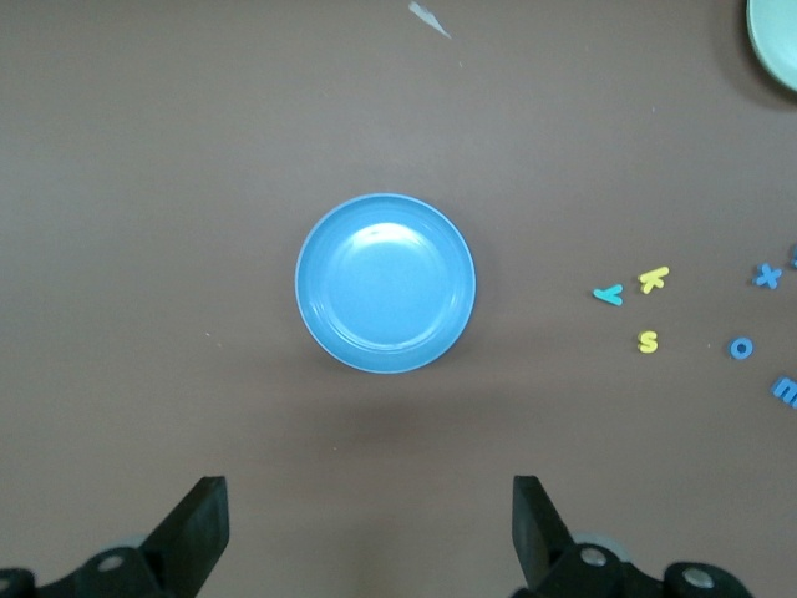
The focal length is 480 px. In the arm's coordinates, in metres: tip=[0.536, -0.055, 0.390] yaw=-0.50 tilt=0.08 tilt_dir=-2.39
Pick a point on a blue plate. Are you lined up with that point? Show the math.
Blue plate: at (386, 274)
Where the gripper would land: (402, 303)
Error right in the image: about -0.018 m
Error up in the image: about 0.032 m
Image right, in the arm's axes = (cos(yaw), sin(yaw)) = (cos(-0.50), sin(-0.50)) = (0.878, -0.479)
Image up, in the arm's axes = (-sin(yaw), cos(yaw)) = (0.479, 0.878)
Move = error right * image right + error up * image up = -0.018 * (0.878, -0.479) + 0.032 * (0.479, 0.878) = (0.000, 0.037) m
Target = tip + move = (0.536, -0.055) + (0.000, 0.037) = (0.536, -0.018) m
Distance to move = sqrt(0.000^2 + 0.037^2) = 0.037 m
Lined up (within 0.02 m)? 0.037 >= 0.02, so no
